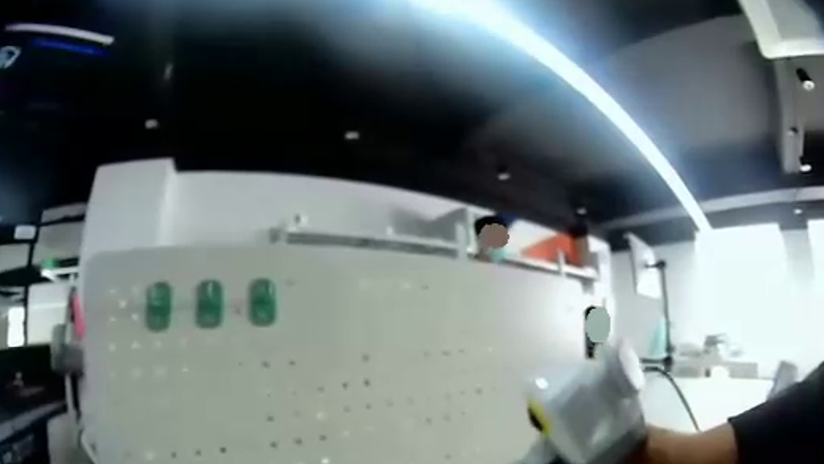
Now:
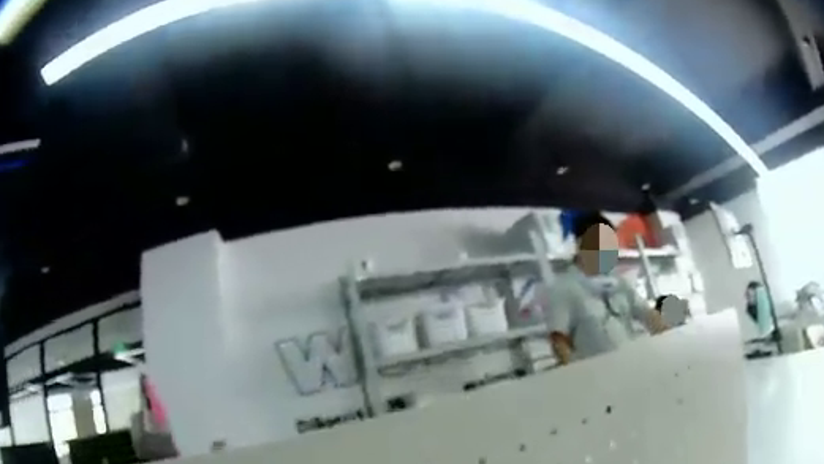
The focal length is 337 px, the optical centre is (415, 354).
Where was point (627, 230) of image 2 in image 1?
[552, 244]
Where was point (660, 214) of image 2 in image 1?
[590, 239]
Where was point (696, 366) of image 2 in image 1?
[522, 296]
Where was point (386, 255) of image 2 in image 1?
[320, 216]
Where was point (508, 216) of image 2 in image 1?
[441, 206]
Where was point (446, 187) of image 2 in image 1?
[392, 167]
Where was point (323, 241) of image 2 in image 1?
[266, 190]
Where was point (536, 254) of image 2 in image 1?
[458, 244]
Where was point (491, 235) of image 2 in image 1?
[420, 218]
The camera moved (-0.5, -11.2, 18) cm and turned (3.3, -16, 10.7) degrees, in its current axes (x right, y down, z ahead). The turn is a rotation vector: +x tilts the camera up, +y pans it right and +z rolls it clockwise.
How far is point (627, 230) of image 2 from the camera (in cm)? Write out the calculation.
In image 1: (552, 244)
Lens distortion: too large to triangulate
Depth by eye ≈ 332.4 cm
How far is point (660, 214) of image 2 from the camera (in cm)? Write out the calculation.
In image 1: (590, 239)
Lens distortion: too large to triangulate
Depth by eye ≈ 344.8 cm
